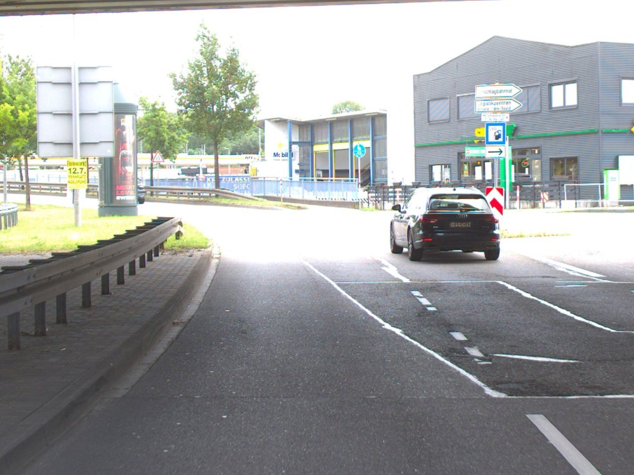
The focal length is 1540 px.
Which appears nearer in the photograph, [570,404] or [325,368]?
[570,404]

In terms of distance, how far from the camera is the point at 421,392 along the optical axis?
39.1ft

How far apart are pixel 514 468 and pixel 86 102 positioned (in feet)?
144

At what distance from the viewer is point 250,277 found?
2513cm

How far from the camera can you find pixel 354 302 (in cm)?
2073

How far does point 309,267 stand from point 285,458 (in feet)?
62.1

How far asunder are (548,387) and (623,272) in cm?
1458

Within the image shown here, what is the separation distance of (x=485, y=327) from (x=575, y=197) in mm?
50570

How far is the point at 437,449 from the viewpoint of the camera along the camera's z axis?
9.39m

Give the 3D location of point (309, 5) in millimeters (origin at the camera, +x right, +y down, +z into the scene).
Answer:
(-141, -4489, 29870)

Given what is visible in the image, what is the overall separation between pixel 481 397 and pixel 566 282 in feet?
42.6

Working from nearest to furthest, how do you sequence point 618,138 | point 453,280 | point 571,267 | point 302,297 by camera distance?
point 302,297
point 453,280
point 571,267
point 618,138

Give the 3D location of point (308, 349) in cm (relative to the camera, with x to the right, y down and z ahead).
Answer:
(-9, 110, 1517)

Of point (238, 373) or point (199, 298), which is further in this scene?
point (199, 298)

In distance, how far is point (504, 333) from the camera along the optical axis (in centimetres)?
1678

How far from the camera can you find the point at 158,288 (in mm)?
21002

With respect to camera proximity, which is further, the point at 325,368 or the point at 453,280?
the point at 453,280

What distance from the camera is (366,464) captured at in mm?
8817

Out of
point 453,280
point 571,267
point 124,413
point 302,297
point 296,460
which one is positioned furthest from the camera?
point 571,267

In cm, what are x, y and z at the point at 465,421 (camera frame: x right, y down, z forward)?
(101, 124, 1047)

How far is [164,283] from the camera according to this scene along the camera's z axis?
2202cm

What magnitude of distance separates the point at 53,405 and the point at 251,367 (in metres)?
3.64

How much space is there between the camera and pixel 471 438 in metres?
9.75
